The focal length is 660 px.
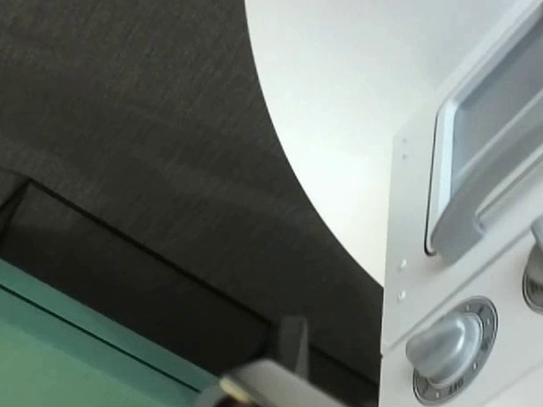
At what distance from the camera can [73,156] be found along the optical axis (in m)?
1.655

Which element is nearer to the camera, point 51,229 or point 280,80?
point 280,80

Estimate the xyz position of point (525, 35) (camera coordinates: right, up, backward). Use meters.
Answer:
(0.190, 0.127, -0.482)

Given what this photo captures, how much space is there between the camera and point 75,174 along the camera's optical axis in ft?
5.519

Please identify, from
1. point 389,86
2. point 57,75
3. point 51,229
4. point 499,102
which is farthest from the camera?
point 51,229

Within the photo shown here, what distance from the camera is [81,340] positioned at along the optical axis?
1.452 meters

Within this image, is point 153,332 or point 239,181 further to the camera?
point 153,332

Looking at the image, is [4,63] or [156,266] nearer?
[4,63]

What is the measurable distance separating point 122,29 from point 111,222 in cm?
50.5

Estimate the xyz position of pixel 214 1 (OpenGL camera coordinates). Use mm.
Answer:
(-111, 409, -1397)

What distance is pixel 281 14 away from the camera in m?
0.625

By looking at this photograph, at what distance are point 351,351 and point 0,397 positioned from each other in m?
0.888

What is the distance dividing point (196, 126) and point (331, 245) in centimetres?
44.0

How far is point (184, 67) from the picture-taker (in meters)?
1.485

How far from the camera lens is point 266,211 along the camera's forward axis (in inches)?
64.74

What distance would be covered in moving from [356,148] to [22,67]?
1.110 meters

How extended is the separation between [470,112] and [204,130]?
111.1 centimetres

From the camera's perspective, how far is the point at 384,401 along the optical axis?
12.88 inches

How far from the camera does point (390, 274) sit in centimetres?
41.6

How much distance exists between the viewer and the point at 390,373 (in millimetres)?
337

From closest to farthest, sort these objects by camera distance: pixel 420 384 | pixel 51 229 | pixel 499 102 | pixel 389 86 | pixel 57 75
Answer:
pixel 420 384
pixel 499 102
pixel 389 86
pixel 57 75
pixel 51 229

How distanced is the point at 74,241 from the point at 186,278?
0.300 metres

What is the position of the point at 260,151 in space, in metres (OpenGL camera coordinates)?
(-0.022, 0.120, -1.559)
